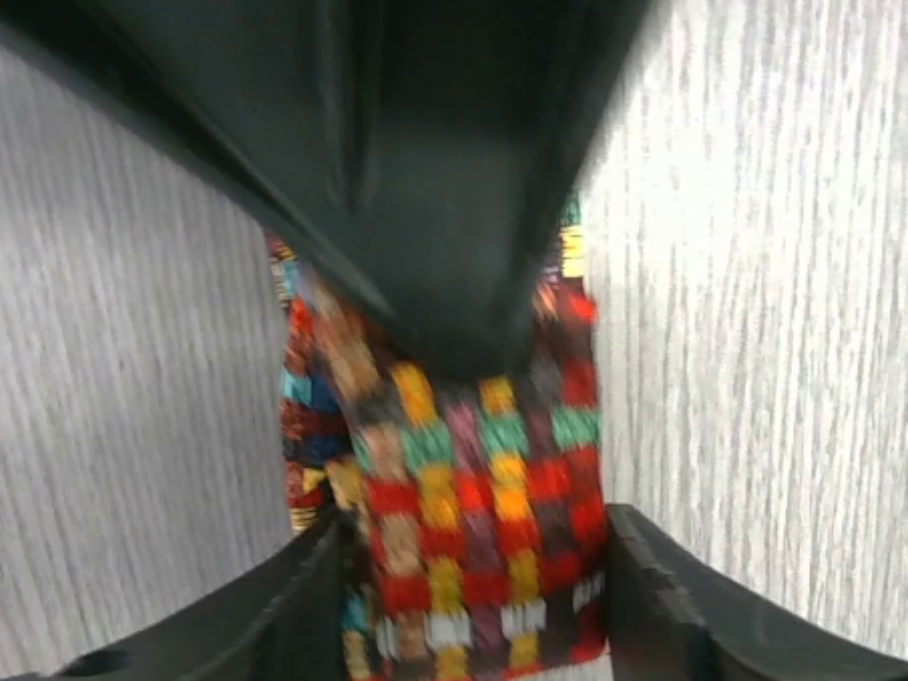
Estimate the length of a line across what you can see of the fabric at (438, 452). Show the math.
True size ≈ 5.1 cm
Edge pixels: (286, 463), (596, 442)
Size in pixels = √((596 − 286)² + (463 − 442)²) = 311 px
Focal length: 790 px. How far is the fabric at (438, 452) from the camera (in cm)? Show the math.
Depth = focal length × true size / size in pixels = 790 × 5.1 / 311 = 13.0 cm
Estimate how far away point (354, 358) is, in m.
0.113
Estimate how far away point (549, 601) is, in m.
0.126
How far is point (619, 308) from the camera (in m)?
0.146
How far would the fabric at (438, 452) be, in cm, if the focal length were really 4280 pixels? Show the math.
Depth = focal length × true size / size in pixels = 4280 × 5.1 / 311 = 70.2 cm
